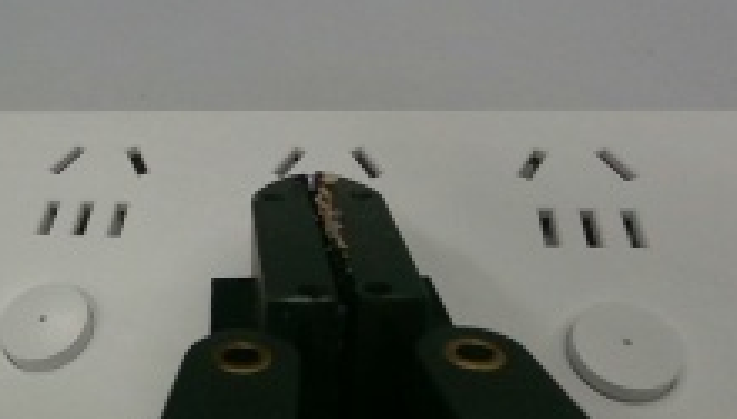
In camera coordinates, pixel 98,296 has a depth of four inches.
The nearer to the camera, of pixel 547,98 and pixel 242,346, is pixel 242,346.
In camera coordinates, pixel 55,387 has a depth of four inches.
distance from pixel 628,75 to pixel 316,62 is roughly three inches
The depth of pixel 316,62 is eight inches.
